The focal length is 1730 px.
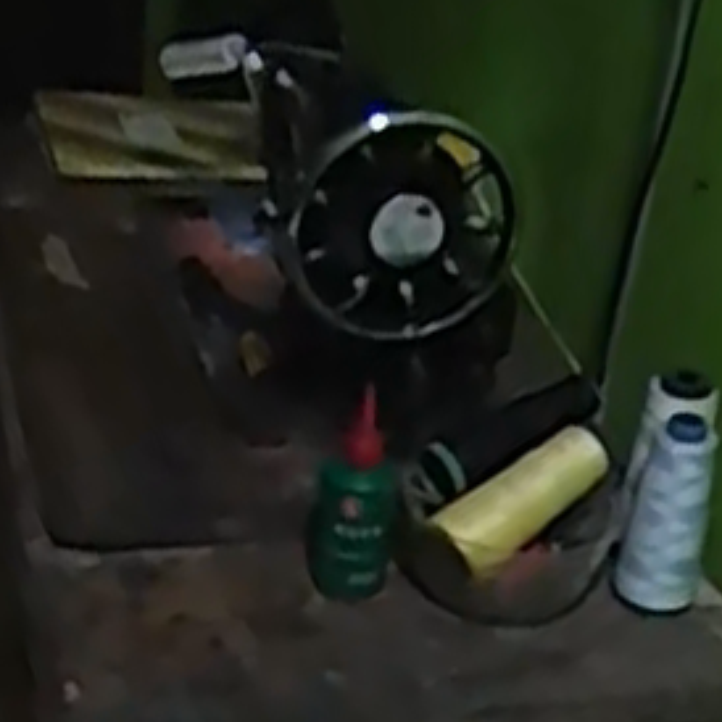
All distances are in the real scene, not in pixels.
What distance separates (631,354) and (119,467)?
0.344 meters

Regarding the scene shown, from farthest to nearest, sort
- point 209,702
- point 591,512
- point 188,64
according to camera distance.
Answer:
point 188,64 > point 591,512 > point 209,702

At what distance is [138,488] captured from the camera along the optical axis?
3.101 feet

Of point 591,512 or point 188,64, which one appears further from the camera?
point 188,64

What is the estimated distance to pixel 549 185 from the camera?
1251mm

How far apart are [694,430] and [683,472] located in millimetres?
23

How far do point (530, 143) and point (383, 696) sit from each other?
50.1cm

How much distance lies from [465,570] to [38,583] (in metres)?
0.229

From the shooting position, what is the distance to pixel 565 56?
3.996 ft

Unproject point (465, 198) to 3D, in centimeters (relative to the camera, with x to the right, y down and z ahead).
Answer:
(5.7, -8.8, 94.6)

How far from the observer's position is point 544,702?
0.878 m

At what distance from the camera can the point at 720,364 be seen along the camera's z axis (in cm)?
101.1

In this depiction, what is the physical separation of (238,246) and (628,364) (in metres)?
0.297

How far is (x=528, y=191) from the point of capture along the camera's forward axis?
4.130ft

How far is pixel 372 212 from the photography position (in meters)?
0.940

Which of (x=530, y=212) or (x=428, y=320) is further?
(x=530, y=212)

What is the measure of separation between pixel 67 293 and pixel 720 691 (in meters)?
0.516

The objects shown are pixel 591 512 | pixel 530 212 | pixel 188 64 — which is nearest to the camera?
pixel 591 512

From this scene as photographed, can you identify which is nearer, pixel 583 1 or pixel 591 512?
pixel 591 512

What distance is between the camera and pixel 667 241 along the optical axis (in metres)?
1.047

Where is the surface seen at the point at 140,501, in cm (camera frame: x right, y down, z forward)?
(-12.0, 7.7, 95.0)

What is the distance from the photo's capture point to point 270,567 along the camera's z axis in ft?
3.140

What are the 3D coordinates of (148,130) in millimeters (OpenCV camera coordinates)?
(-175, -190, 1459)
